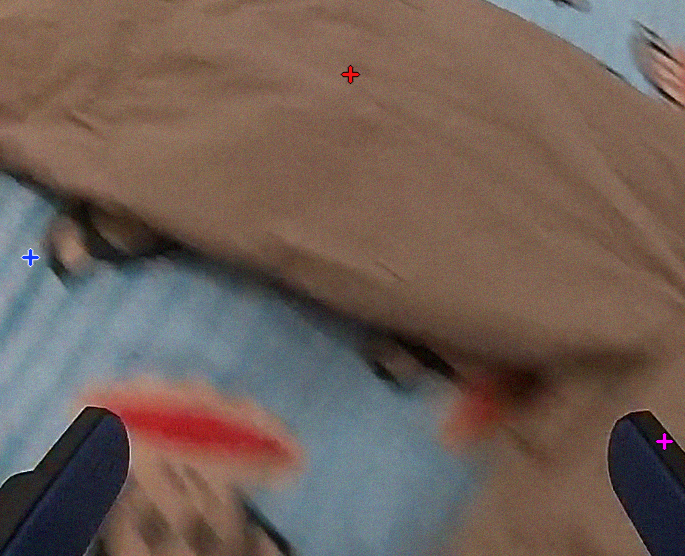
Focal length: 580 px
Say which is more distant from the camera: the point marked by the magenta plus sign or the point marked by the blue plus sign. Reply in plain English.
Probably the point marked by the blue plus sign.
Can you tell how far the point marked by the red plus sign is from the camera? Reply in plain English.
It's about 19.5 cm away.
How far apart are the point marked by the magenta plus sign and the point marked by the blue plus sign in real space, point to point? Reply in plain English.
That's roughly 17.7 cm.
